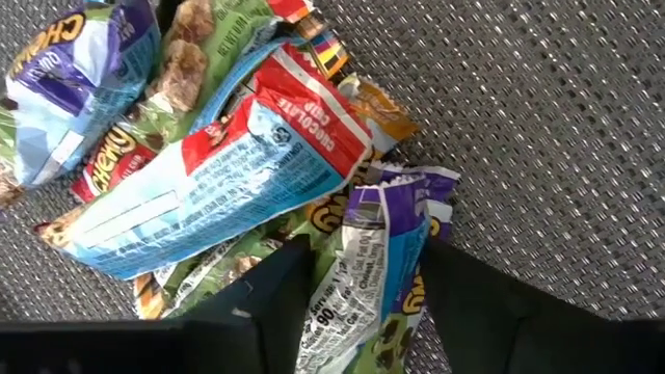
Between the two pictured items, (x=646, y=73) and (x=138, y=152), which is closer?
(x=646, y=73)

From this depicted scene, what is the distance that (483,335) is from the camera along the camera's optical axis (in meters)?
0.069

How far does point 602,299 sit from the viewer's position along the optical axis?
4.48 inches

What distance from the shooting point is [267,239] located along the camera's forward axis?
4.47 inches

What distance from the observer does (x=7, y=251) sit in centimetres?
18.0

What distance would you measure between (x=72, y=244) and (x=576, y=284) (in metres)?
0.176

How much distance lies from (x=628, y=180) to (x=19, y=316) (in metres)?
0.290

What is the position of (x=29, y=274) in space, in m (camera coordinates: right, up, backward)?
(-0.164, -0.045, -0.178)

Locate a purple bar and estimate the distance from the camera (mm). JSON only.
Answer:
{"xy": [379, 279], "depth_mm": 85}

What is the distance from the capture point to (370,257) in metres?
0.084

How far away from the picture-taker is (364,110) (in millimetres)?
102

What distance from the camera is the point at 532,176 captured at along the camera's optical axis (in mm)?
114

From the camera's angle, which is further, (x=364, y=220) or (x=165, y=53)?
(x=165, y=53)

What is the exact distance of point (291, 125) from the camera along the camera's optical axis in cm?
8.0

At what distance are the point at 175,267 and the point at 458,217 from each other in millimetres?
105

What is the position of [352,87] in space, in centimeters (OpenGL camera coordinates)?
(0.5, 3.0, -9.8)

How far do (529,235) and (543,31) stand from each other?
0.068 meters
